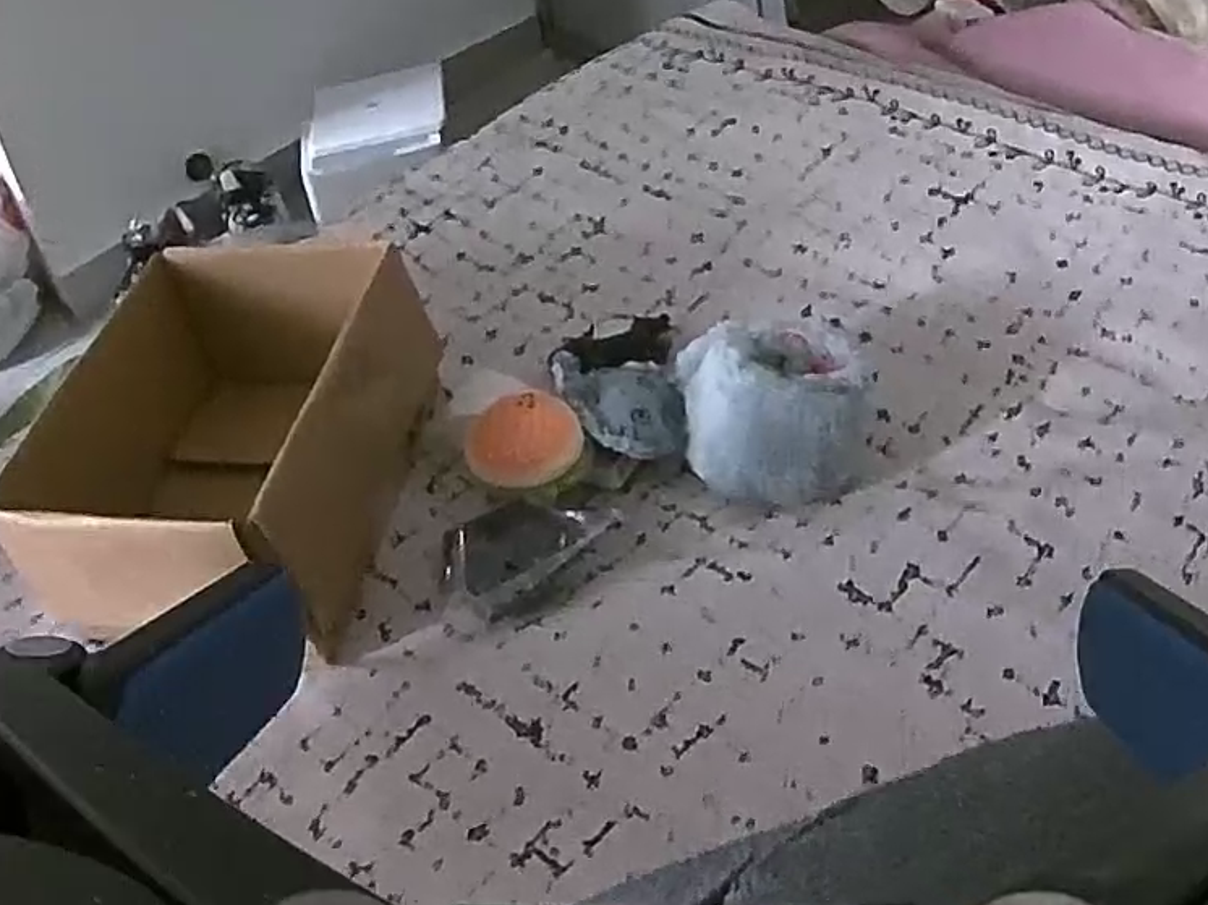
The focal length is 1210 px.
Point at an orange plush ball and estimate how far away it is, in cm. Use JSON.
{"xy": [520, 437], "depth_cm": 53.9}
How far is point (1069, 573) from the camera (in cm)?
47.1
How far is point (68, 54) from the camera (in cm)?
144.3
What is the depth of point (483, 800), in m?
0.427
